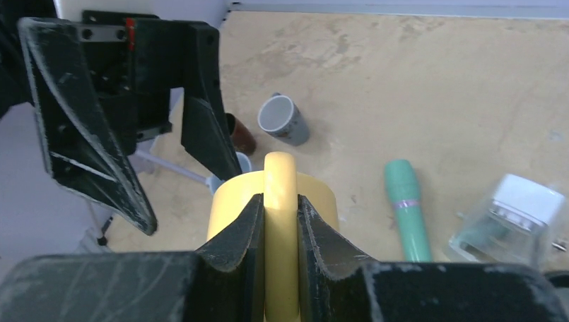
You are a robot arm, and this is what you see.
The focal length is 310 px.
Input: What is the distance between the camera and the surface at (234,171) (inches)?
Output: ~9.0 in
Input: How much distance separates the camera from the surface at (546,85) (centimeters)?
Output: ~41.5 cm
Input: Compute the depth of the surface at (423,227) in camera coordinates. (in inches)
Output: ~15.7 in
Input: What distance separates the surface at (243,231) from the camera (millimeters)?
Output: ~93 mm
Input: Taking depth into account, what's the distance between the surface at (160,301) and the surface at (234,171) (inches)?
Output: ~7.9 in
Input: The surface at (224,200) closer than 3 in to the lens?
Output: no
